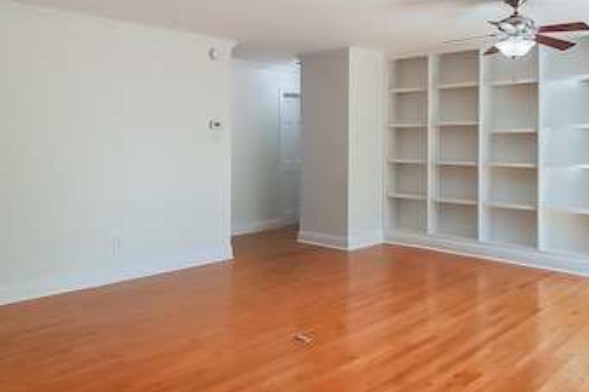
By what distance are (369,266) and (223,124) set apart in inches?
85.7

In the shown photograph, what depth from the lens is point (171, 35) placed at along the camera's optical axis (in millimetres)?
4983

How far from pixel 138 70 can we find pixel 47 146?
42.6 inches

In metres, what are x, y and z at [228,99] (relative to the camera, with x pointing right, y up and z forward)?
(-0.72, 1.06, 5.55)

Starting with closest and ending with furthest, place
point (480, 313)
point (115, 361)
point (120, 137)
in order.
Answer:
point (115, 361) → point (480, 313) → point (120, 137)

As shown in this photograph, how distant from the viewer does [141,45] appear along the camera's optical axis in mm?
4800

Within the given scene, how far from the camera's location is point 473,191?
596 centimetres

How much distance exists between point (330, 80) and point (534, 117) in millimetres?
2354

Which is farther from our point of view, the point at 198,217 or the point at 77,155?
the point at 198,217

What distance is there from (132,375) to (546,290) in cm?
344

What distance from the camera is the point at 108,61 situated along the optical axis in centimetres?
460

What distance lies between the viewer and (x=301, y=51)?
607cm

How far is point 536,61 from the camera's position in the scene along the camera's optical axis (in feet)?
17.2

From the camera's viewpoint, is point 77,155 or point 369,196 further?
point 369,196

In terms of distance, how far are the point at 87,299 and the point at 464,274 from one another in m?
3.41

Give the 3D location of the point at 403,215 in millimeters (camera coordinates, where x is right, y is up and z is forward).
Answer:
(1449, -252, 6652)

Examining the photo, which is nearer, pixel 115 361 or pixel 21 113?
pixel 115 361

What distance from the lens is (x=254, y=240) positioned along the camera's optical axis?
6.78 metres

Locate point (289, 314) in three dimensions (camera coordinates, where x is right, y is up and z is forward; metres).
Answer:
(-0.03, -0.88, 3.84)

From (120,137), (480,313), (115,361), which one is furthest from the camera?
(120,137)

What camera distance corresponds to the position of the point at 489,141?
5.71m

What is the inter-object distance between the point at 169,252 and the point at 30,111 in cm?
183

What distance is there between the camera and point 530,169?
5.52 m
